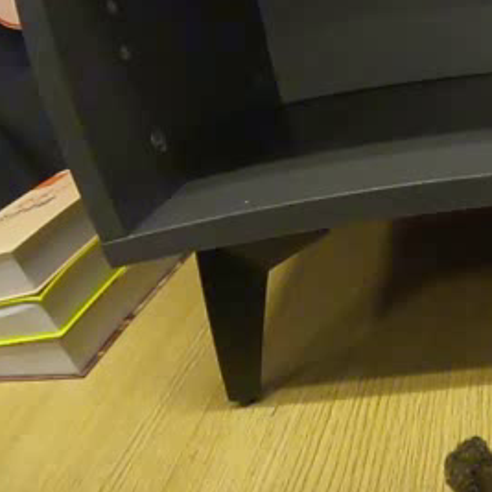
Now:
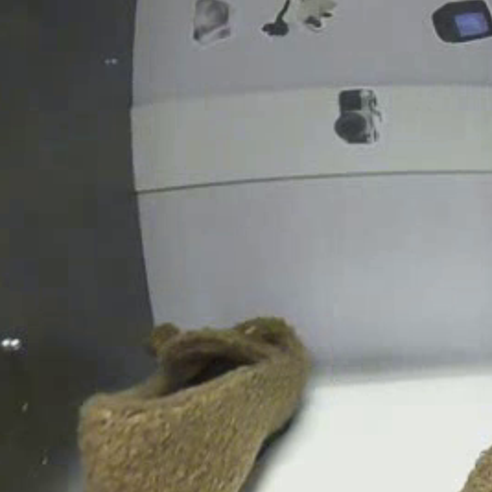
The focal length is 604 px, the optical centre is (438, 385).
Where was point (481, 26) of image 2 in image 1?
out of view
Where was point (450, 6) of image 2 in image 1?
out of view
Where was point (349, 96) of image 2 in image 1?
out of view
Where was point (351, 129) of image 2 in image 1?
out of view
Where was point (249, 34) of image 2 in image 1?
out of view
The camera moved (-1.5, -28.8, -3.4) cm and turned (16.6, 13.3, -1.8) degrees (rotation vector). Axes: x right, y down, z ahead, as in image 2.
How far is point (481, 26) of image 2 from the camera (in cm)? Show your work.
In image 1: out of view, so can't triangulate
Depth ≈ 35.8 cm
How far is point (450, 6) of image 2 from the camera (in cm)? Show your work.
In image 1: out of view, so can't triangulate
Depth ≈ 34.8 cm
